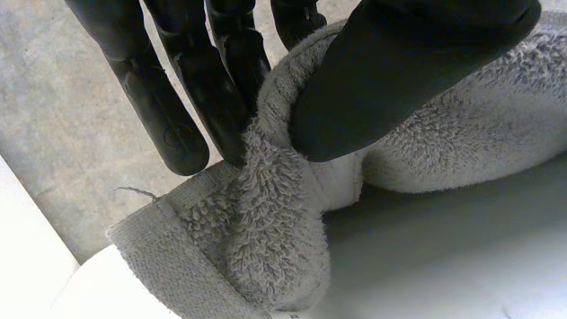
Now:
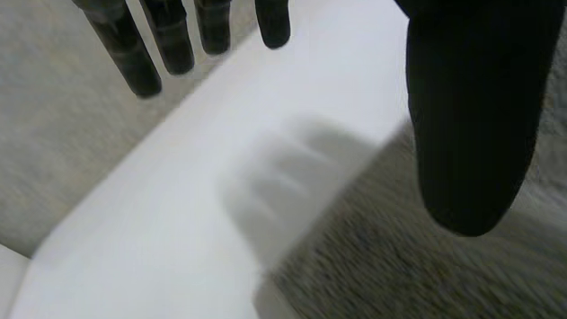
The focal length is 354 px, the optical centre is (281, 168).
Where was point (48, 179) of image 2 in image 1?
[120, 205]
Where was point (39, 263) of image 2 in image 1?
[88, 270]
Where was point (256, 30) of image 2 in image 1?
hidden
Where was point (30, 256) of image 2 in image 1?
[81, 264]
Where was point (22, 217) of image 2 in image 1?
[89, 229]
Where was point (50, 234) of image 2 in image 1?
[103, 249]
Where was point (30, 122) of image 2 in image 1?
[127, 159]
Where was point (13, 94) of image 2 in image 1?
[126, 137]
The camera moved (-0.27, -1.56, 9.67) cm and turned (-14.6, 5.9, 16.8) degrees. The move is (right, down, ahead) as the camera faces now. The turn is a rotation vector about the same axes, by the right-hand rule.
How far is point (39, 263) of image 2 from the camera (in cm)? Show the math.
Match in image 1: (88, 270)
Lens distortion: small
With the camera's turn undone = (88, 270) rotated by (14.6, -5.9, -16.8) degrees = (77, 237)
Parallax in x = 77 - 39 = 38 px
Pixels from centre = 77 - 281 = -204 px
Depth = (focal length × move right - pixels from centre × move ahead) / parallax = (354 × (-0.27) - (-204) × 9.67) / 38 = (-95.58 - (-1972.68)) / 38 = 1877.1 / 38 = 49.4 cm
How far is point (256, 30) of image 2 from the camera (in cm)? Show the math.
Match in image 1: hidden, so can't triangulate
Depth by eye ≈ 55.1 cm
